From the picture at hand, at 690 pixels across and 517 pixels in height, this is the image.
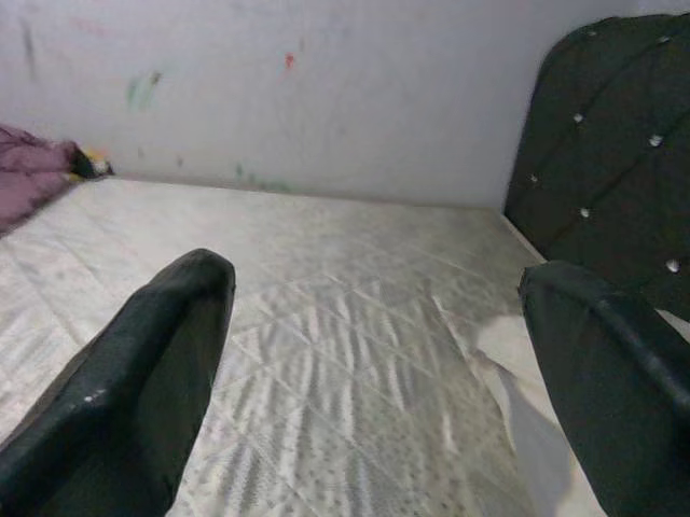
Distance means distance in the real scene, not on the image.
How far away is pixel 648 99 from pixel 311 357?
763 mm

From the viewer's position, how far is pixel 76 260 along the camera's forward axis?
903 millimetres

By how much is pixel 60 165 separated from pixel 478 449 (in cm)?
128.1

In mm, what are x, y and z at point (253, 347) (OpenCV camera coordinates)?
(-149, 152, 712)

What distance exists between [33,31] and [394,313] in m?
1.253

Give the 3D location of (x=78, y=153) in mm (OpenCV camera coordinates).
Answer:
(-778, -294, 1268)

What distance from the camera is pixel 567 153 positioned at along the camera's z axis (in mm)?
1037

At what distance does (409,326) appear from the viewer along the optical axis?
0.806 metres

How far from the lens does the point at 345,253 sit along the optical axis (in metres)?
1.041

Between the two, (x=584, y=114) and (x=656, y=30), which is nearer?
(x=656, y=30)

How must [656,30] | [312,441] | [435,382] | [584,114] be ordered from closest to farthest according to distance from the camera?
[312,441]
[435,382]
[656,30]
[584,114]

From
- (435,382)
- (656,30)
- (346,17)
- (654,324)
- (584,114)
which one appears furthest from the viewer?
(346,17)

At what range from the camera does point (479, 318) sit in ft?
2.797

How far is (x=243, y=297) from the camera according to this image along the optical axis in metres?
0.833

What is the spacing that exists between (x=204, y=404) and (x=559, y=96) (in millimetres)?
1232

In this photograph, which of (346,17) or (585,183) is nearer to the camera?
(585,183)

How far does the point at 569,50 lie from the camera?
1.072 metres

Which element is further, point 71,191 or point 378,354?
point 71,191

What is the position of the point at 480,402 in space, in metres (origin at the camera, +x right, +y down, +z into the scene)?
(0.202, 0.222, 0.653)

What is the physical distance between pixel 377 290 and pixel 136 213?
2.204 feet

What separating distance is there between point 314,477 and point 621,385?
1.690ft

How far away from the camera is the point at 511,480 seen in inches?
21.25

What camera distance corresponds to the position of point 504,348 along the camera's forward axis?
0.626m
